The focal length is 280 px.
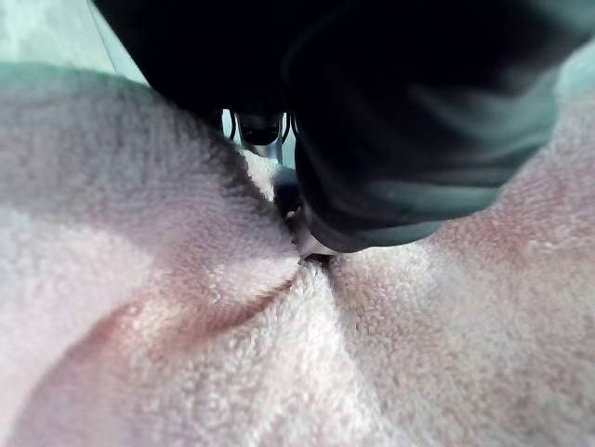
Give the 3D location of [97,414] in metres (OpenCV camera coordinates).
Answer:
(-0.063, 0.055, 0.084)

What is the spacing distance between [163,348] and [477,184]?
96 millimetres

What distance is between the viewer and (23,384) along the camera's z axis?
0.08m

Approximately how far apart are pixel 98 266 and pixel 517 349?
0.14m

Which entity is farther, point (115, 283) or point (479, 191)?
point (115, 283)

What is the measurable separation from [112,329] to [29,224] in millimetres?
38

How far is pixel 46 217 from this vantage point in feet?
0.26

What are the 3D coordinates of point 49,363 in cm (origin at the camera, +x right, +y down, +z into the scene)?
(-7.7, 4.0, 8.5)

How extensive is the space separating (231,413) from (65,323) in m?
0.06

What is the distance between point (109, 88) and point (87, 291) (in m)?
0.06

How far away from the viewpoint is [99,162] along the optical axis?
0.08 meters

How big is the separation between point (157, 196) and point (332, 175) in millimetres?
54

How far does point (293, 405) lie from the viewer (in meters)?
0.08

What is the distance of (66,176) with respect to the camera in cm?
8.0

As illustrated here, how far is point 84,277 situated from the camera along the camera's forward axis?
3.24 inches

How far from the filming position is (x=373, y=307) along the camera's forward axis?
8.5cm

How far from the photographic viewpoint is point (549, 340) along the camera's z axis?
0.321 ft

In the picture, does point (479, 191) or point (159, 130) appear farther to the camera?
point (159, 130)

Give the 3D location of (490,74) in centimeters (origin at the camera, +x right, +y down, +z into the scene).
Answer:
(2.8, -2.4, 4.3)

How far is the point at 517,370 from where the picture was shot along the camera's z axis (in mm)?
93

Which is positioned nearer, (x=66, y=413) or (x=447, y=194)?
(x=447, y=194)
